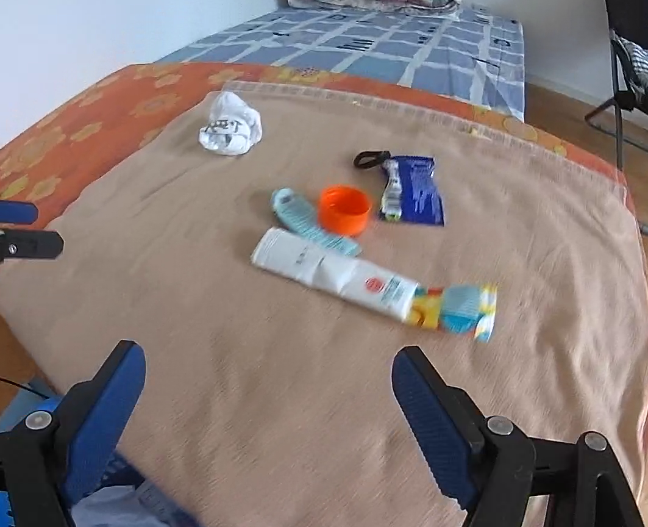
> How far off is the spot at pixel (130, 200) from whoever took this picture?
38.7 cm
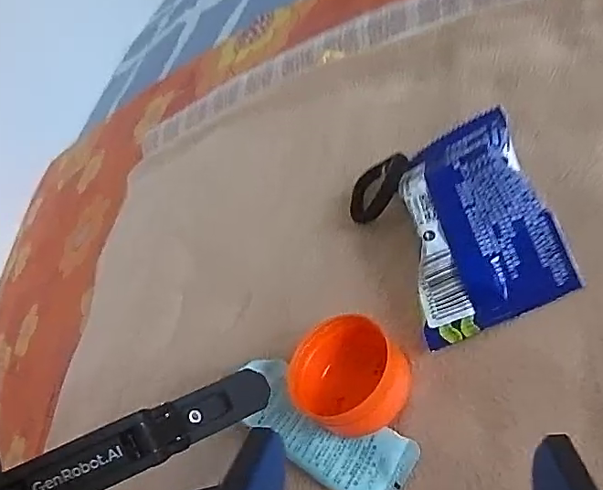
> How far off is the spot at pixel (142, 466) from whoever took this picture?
16.9 cm
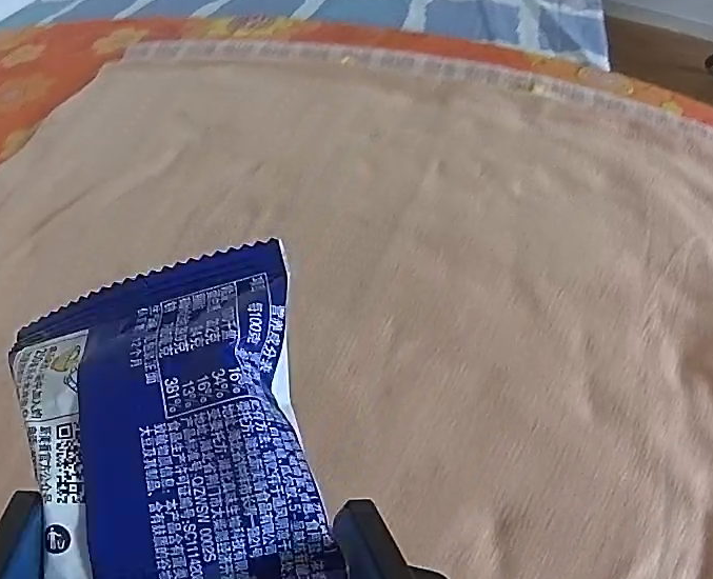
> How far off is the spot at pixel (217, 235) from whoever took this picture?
40.0 cm
